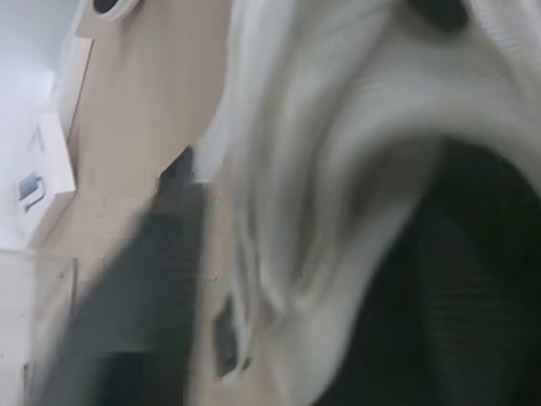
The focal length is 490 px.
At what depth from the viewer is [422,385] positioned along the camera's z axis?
0.234 ft

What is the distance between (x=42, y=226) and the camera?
55.8cm

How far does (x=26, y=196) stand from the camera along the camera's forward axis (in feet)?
1.982

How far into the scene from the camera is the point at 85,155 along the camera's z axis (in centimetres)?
52.6

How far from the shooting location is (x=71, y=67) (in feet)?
2.007

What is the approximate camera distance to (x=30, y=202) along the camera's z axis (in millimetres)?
584

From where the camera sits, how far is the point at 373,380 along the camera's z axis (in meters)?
0.080

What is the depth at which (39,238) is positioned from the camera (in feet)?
1.903

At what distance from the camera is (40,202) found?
1.822 feet
